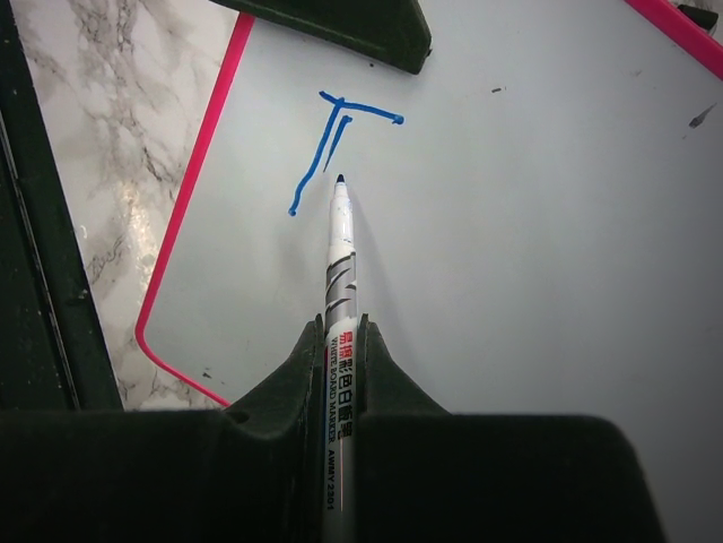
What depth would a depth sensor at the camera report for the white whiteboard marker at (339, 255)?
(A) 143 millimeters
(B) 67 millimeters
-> (A) 143 millimeters
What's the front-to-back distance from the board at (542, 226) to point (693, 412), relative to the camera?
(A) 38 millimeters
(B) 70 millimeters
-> (A) 38 millimeters
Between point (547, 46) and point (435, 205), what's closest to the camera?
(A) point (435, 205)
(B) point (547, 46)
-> (B) point (547, 46)
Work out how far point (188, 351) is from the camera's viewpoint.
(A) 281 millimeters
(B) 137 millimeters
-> (A) 281 millimeters
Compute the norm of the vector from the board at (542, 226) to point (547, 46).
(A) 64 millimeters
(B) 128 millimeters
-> (A) 64 millimeters
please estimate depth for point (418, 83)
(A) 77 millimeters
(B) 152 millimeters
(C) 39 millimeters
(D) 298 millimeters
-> (B) 152 millimeters
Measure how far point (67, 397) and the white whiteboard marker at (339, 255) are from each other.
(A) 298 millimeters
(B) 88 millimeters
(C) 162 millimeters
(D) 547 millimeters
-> (A) 298 millimeters
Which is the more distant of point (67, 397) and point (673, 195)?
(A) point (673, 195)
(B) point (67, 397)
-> (B) point (67, 397)
